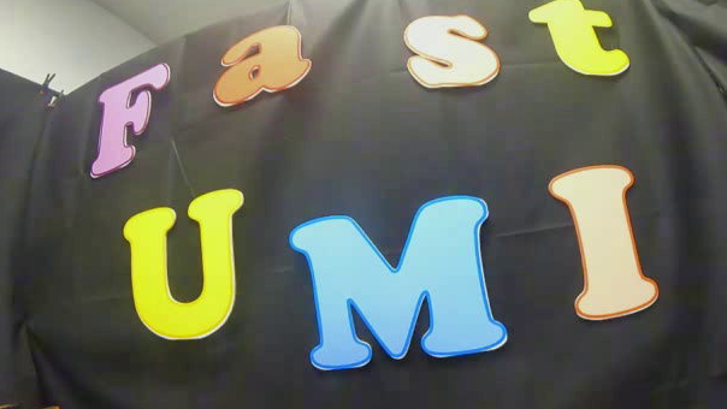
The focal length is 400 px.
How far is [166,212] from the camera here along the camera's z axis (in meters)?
0.742

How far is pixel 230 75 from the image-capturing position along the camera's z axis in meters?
0.819

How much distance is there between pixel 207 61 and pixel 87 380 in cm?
90.5

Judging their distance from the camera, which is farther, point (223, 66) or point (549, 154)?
point (223, 66)

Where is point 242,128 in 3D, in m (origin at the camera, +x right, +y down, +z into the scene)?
(-0.251, -0.187, 0.765)

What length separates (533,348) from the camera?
54.8cm

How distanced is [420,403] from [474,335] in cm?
16.5

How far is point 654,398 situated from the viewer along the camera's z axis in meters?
0.467

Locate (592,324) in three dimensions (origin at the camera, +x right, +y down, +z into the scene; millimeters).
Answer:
(387, 216, 536)

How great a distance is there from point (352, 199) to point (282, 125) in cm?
23.3

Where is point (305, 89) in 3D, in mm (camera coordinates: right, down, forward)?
(-123, -273, 762)

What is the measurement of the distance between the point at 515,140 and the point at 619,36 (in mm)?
452

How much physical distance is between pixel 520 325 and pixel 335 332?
1.034 feet

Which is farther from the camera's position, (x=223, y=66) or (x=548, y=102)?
(x=223, y=66)

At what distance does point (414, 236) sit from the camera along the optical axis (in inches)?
25.02

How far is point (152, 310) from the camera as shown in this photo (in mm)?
690

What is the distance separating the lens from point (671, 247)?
53.4cm

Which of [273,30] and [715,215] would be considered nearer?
[715,215]

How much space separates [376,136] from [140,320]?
0.642 m

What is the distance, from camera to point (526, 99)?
2.197 feet

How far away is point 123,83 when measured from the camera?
34.78 inches
